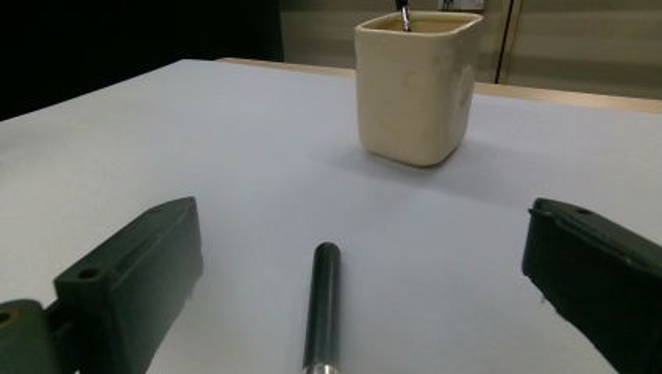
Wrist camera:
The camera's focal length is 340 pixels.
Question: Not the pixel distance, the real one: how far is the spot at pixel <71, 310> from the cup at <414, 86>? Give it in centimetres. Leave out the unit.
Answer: 23.5

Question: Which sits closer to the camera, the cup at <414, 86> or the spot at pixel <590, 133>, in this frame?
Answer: cup at <414, 86>

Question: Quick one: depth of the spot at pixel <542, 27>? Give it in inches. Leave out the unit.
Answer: 47.5

